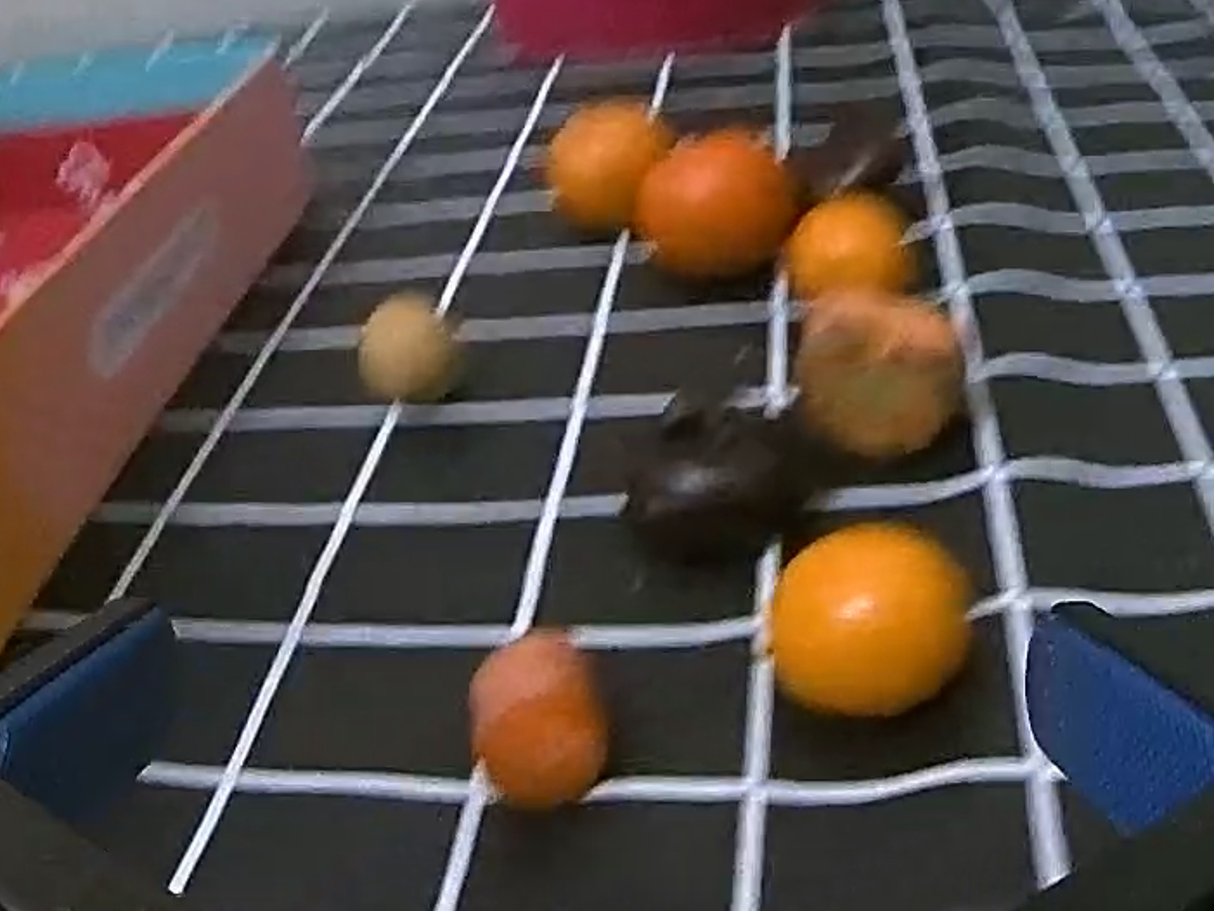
Operator: If a vertical crop line were drawn between the dark fruit at (714,482) and the tan ball, which side, right or left, should you keep to retain the tan ball?
A) left B) right
Robot: A
Operator: A list sorted from nearest to farthest from the camera puts the orange at (870,620) before the tan ball. Is that order correct or wrong?
A) wrong B) correct
Robot: B
Operator: In a mirrored copy of the camera image, which side of the tan ball would the dark fruit at (714,482) appear on: left or right?
A) right B) left
Robot: B
Operator: If the photo is revealed on screen with a downward wipe, which of the tan ball or the orange at (870,620) shows up first?
A) the tan ball B) the orange
Robot: A
Operator: If the photo were a map with north at the top, would the tan ball be south of the orange at (870,620)?
A) yes B) no
Robot: B
